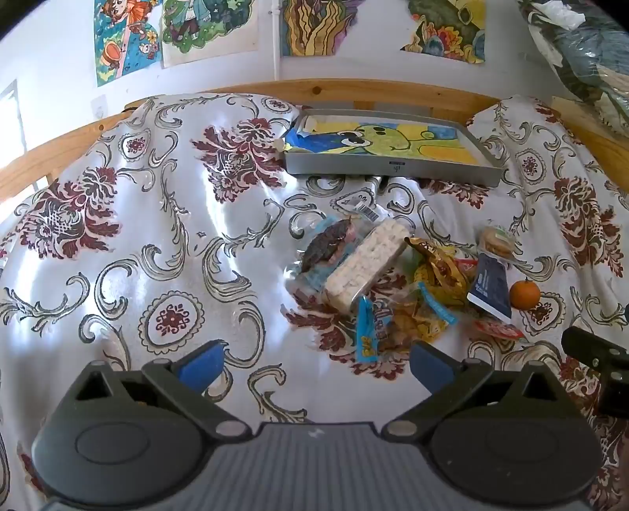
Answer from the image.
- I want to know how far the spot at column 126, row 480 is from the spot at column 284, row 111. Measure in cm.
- About 57.8 cm apart.
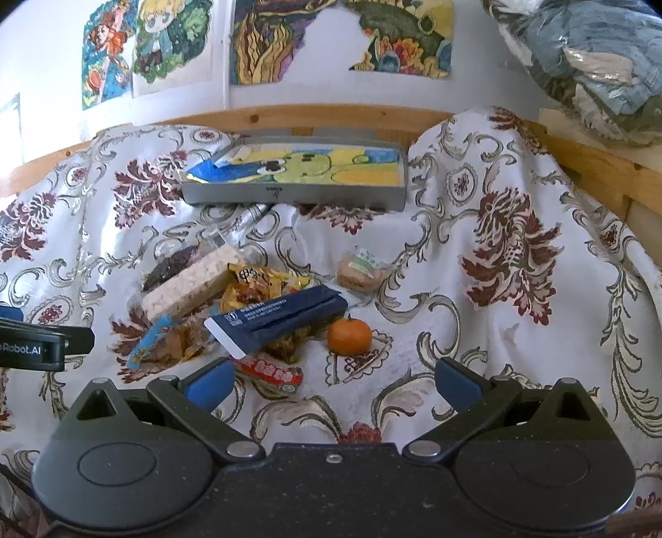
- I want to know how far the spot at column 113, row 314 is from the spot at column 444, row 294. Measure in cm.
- About 35.4 cm apart.
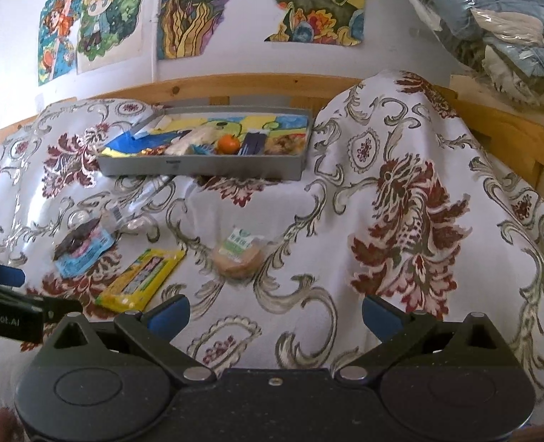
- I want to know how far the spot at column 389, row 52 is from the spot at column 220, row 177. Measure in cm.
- About 53.6 cm apart.
